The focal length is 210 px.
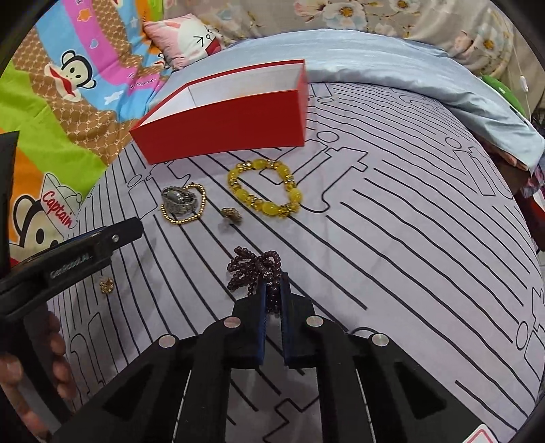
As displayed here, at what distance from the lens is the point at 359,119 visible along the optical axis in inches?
9.08

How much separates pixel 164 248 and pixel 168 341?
0.435ft

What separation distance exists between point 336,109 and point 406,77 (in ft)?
0.695

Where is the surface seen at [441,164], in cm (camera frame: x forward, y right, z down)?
(16.6, 18.1, -7.0)

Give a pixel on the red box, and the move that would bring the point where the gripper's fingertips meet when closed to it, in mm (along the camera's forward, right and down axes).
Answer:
[231,115], offset (61, -44, -152)

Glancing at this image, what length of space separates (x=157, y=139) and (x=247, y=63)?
369 mm

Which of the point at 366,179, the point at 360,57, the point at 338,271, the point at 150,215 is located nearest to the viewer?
the point at 338,271

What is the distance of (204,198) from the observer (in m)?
0.194

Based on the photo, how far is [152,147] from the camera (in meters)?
0.235

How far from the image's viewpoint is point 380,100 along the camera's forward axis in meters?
0.261

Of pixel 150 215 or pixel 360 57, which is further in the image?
pixel 360 57

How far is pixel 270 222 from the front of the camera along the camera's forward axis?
0.167m

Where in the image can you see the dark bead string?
(254,269)

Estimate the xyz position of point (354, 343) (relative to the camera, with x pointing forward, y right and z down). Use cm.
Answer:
(6.3, 2.9, 4.0)

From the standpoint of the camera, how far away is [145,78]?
473mm

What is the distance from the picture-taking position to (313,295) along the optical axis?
5.06 inches

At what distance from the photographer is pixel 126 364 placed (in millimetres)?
113

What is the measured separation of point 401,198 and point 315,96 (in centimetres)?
23.8

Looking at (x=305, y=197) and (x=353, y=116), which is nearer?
(x=305, y=197)
